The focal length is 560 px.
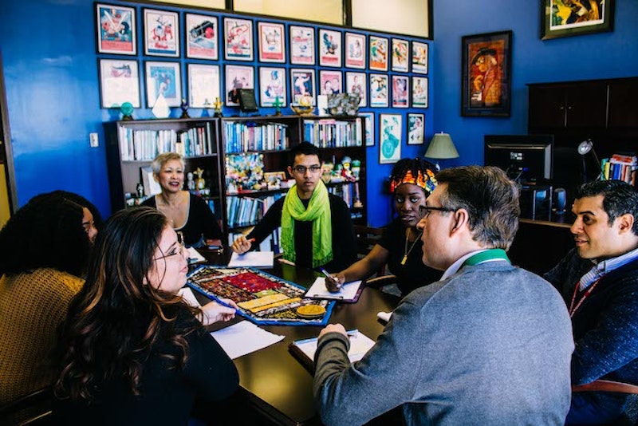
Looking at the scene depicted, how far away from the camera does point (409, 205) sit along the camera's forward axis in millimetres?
2762

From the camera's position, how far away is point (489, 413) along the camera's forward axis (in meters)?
1.23

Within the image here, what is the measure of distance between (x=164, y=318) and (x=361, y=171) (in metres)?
4.98

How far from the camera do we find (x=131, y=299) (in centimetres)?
144

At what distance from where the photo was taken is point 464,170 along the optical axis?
58.4 inches

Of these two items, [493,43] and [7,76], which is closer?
[7,76]

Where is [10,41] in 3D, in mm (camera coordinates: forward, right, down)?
(4164, -2295, -1280)

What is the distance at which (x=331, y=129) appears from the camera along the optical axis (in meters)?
5.96

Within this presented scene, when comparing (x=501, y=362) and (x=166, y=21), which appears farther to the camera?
(x=166, y=21)

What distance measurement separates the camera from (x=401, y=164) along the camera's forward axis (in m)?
2.96

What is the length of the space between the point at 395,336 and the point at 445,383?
0.15 meters

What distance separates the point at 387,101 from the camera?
6.79 m

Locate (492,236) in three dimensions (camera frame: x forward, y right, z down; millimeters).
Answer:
(1400, 434, 59)

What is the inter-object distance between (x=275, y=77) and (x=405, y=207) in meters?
3.30

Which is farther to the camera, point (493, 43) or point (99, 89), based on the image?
point (493, 43)

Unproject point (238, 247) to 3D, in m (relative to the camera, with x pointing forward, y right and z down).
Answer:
(3.18, -0.46, 0.20)

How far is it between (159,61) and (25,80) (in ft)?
3.59

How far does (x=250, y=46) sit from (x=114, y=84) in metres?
1.42

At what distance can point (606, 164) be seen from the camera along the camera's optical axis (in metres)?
5.07

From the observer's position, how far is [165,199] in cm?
392

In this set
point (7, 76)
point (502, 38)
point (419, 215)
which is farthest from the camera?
point (502, 38)

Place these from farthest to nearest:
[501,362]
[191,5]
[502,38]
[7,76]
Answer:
[502,38] > [191,5] > [7,76] > [501,362]

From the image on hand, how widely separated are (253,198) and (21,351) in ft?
12.1
